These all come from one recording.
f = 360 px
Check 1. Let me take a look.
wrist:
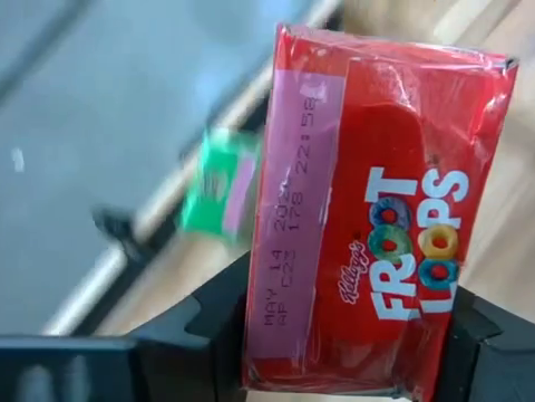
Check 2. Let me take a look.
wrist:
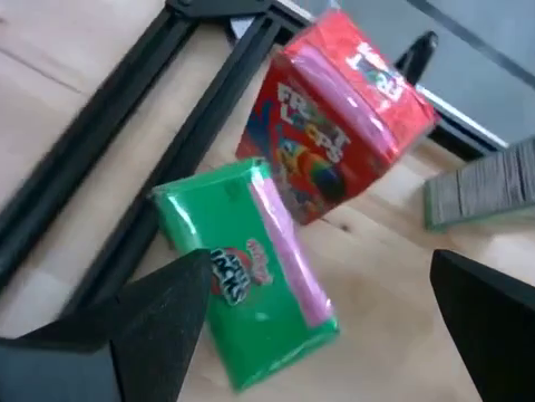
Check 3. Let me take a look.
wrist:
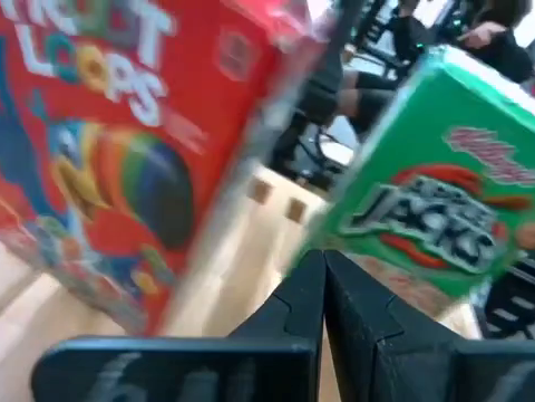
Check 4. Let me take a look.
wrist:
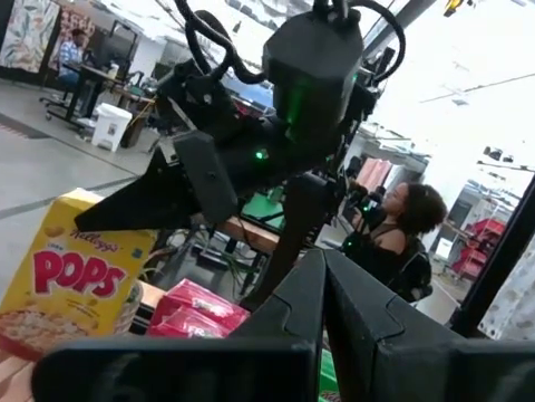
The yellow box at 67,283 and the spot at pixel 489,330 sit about 139 inches from each other.
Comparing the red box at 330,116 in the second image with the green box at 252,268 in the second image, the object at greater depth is the red box.
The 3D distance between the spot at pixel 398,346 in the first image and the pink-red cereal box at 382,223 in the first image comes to 1 inch.
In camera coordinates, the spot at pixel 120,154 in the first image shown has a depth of 54 inches.
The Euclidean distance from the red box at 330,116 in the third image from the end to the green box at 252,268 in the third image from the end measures 3 inches.
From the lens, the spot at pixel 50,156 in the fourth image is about 156 inches away.
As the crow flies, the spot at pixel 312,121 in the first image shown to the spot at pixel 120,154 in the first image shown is 56 inches.
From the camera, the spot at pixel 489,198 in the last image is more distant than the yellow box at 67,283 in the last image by 157 inches.
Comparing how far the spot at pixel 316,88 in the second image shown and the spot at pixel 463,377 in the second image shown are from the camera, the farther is the spot at pixel 463,377 in the second image shown.
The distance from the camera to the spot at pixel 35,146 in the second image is 9 inches.
